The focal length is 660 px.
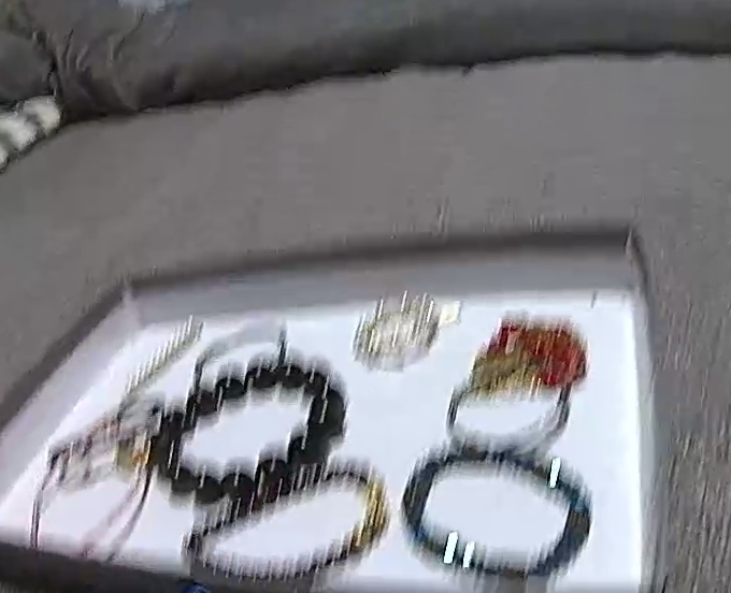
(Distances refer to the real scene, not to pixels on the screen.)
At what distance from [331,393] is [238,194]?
1.073 ft

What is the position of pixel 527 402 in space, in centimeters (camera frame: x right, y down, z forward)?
(6.2, 4.1, 24.9)

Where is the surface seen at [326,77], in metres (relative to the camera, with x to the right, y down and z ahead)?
(-0.058, -0.289, 0.844)

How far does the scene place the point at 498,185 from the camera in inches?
17.58

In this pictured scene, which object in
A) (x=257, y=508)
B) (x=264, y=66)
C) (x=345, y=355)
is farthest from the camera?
(x=264, y=66)

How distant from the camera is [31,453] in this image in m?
0.305

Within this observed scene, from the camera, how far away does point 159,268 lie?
470 millimetres

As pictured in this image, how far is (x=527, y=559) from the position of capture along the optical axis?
0.184 metres

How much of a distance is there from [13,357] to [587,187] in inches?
16.00

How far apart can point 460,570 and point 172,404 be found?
17.9 cm

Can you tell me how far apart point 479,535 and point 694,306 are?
0.158 metres

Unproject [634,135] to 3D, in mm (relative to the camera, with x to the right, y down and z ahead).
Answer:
(204, -132, 480)

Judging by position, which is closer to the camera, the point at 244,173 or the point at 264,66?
the point at 244,173

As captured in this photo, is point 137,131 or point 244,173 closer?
point 244,173

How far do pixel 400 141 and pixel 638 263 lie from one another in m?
0.341

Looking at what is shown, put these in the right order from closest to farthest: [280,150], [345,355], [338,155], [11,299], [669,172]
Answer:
1. [345,355]
2. [669,172]
3. [11,299]
4. [338,155]
5. [280,150]

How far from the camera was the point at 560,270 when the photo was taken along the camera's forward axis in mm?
298

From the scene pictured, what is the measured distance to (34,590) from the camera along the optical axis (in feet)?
0.730

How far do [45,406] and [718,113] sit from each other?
546 mm

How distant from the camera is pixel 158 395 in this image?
325 millimetres

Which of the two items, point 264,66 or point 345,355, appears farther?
point 264,66

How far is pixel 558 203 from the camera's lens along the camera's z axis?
40.1 cm

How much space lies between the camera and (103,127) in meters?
1.031
